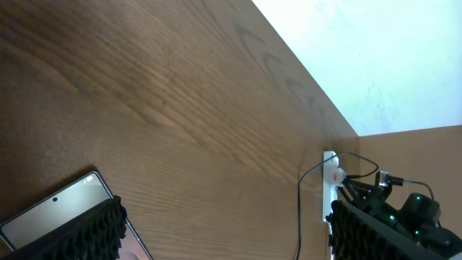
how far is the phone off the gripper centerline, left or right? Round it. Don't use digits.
fourteen centimetres to the left
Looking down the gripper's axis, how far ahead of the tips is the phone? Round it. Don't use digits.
ten centimetres
